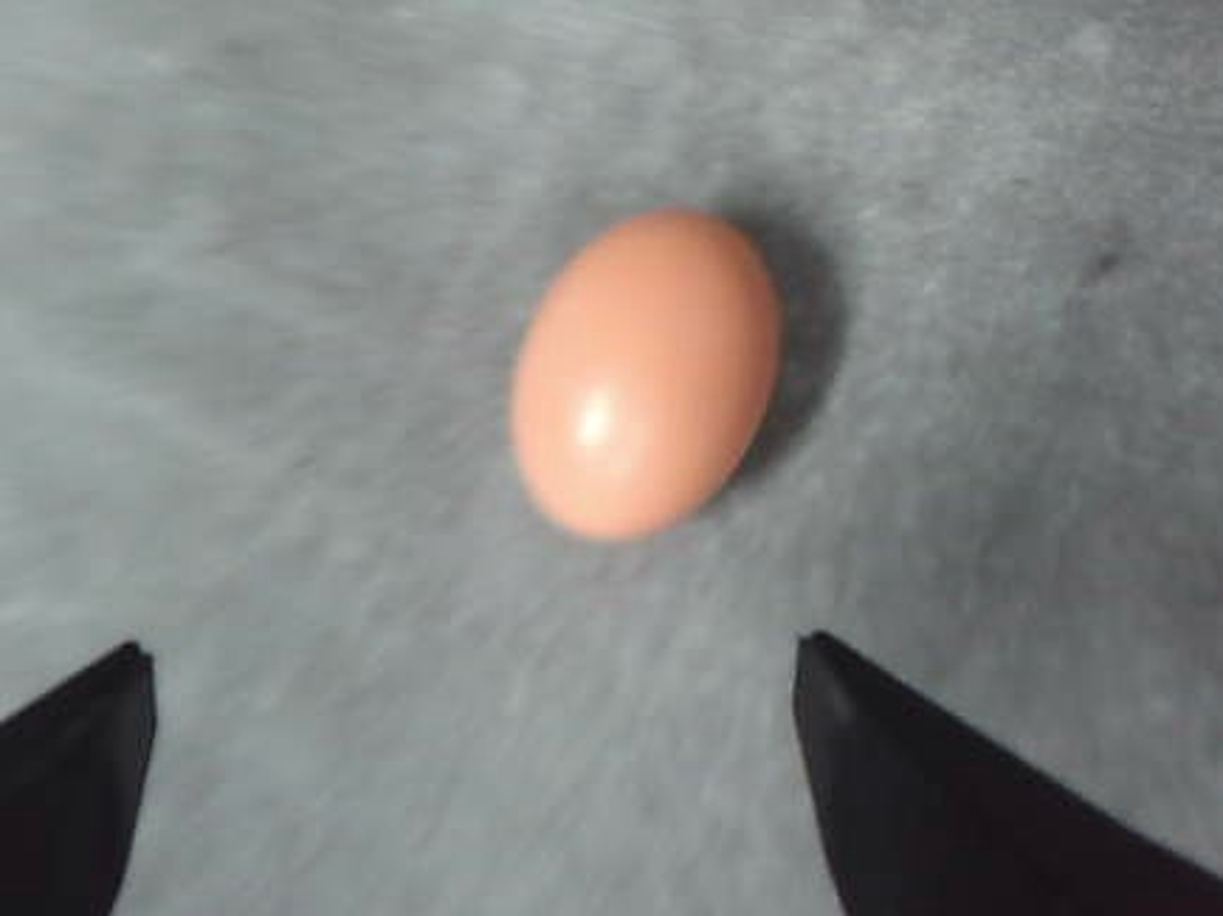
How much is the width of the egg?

4.3 cm

